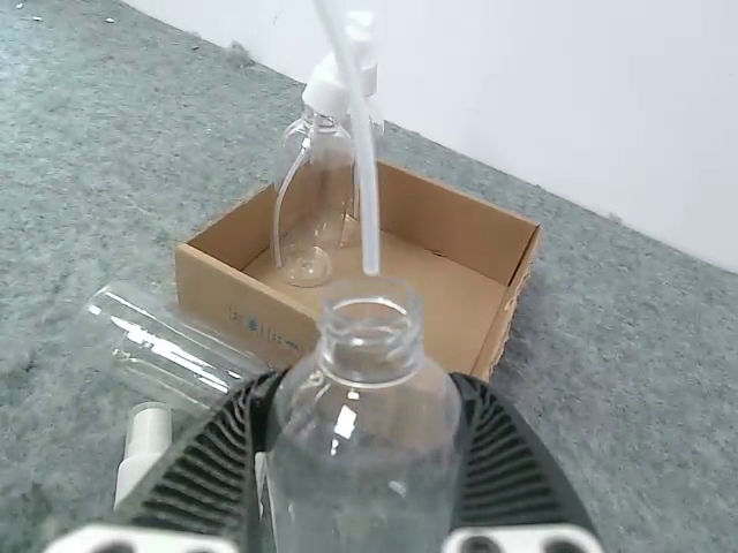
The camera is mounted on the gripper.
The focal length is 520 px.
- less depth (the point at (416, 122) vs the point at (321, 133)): The point at (321, 133)
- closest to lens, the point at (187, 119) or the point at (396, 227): The point at (396, 227)
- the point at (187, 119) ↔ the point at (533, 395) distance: 40.2cm
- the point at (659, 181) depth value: 44.4cm
